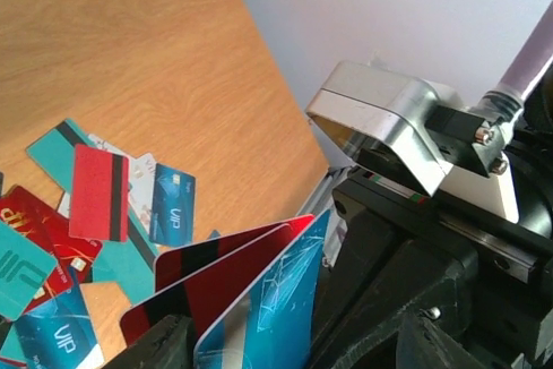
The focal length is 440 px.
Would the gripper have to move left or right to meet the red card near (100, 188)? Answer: left
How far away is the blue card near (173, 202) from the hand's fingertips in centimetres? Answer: approx. 39.5 centimeters
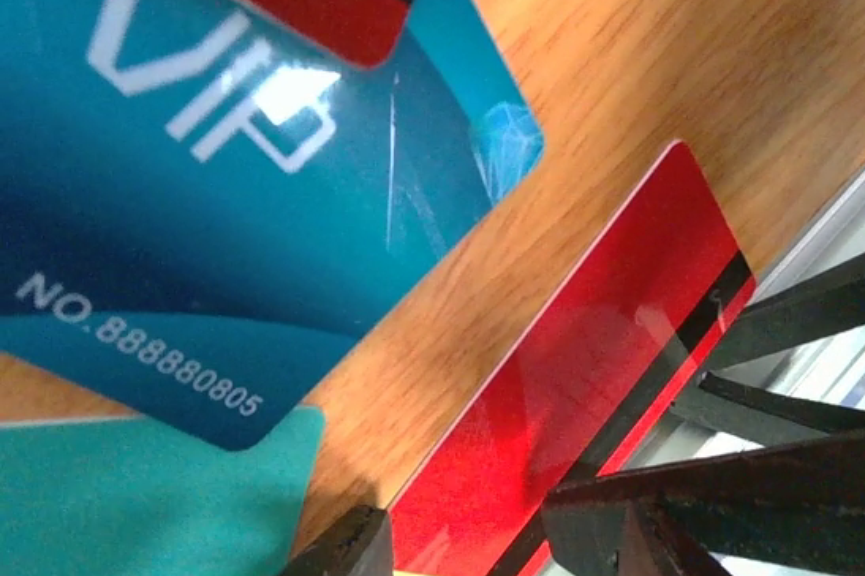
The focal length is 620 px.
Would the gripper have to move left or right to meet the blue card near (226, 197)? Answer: left
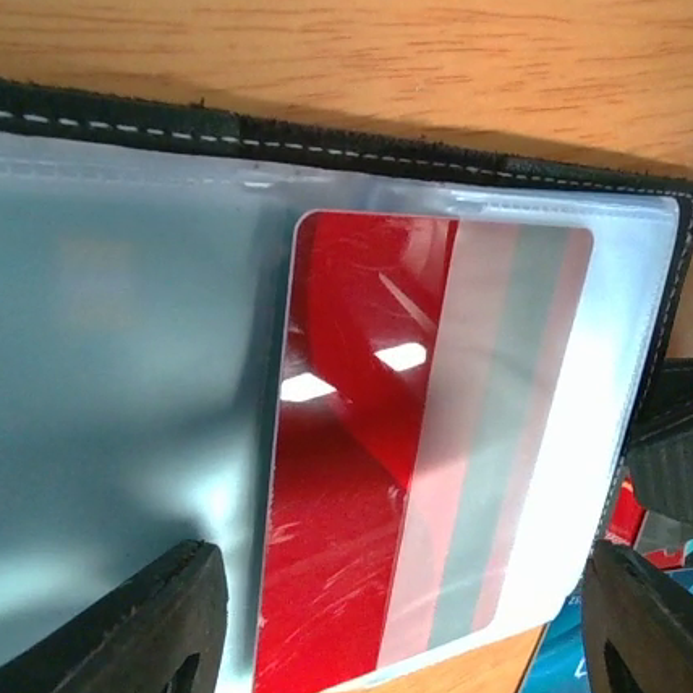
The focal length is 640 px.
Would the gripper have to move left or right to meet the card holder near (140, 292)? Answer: left
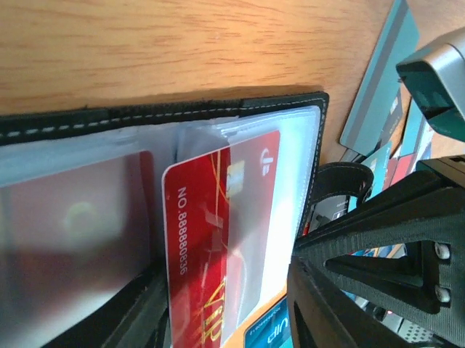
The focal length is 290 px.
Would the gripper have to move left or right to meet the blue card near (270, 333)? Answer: right
